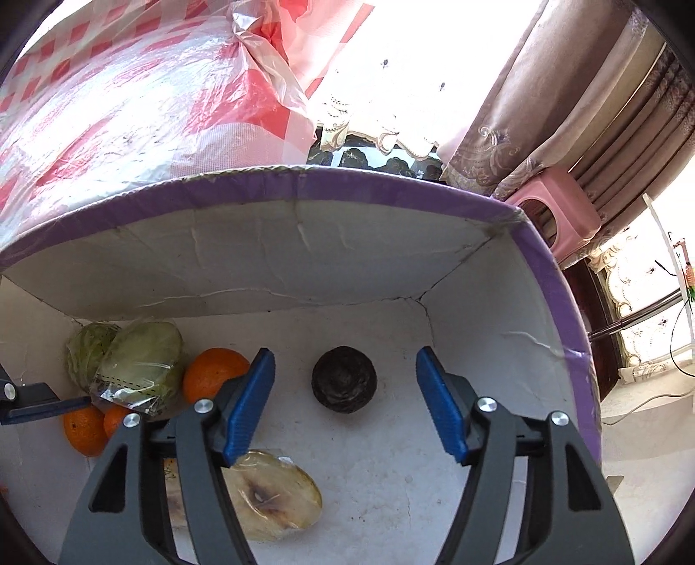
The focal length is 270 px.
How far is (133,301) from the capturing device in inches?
5.17

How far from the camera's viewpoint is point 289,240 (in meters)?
0.115

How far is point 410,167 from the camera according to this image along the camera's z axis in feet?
3.353

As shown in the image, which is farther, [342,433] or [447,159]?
[447,159]

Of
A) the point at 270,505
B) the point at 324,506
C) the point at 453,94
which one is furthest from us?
the point at 453,94

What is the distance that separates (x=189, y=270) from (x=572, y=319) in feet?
0.613

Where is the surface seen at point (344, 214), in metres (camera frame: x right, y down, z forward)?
(-0.001, -0.029, 0.105)

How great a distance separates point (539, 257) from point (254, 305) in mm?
168

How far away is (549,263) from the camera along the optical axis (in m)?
0.096

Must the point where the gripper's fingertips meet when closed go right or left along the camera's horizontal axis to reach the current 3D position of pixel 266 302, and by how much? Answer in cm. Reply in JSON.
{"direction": "left", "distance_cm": 5.4}

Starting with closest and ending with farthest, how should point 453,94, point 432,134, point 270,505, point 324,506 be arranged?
point 270,505
point 324,506
point 453,94
point 432,134

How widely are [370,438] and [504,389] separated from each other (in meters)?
0.092

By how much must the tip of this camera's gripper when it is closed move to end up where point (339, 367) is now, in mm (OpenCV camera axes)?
(-5, 11, 23)

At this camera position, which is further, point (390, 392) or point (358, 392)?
point (390, 392)

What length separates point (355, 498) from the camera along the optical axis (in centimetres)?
13.9

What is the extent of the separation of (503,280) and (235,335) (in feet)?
0.554

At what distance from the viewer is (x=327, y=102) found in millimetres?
757

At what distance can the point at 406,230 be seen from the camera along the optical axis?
11.8cm

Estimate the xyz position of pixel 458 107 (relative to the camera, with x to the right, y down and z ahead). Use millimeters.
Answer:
(391, -625, 724)

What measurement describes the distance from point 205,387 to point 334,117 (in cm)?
92.8

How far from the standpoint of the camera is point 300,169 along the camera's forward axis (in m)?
0.087

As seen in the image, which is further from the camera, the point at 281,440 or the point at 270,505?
the point at 281,440

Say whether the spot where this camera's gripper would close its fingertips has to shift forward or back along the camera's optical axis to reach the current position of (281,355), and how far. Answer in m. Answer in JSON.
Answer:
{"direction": "forward", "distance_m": 0.042}

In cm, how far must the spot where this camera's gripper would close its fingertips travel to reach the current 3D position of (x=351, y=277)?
5.0

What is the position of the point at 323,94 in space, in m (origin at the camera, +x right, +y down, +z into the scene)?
(-0.077, -0.650, 0.737)

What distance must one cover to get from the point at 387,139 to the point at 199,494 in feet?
3.465

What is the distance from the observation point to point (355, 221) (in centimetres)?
11.0
